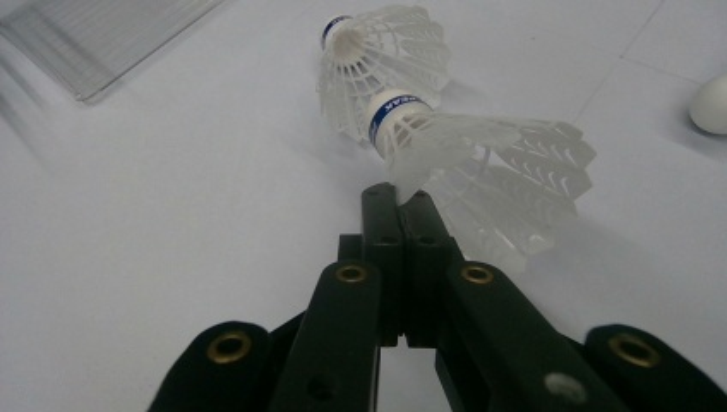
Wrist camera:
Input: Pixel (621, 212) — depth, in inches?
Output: I'd estimate 6.1in.
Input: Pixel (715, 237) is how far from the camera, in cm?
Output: Roughly 14.4cm.
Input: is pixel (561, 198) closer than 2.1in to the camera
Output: nope
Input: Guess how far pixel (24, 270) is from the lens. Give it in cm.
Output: The camera is 18.4cm from pixel (24, 270).
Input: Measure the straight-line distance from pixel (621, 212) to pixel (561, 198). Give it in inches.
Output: ~1.8in
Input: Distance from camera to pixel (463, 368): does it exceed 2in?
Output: yep
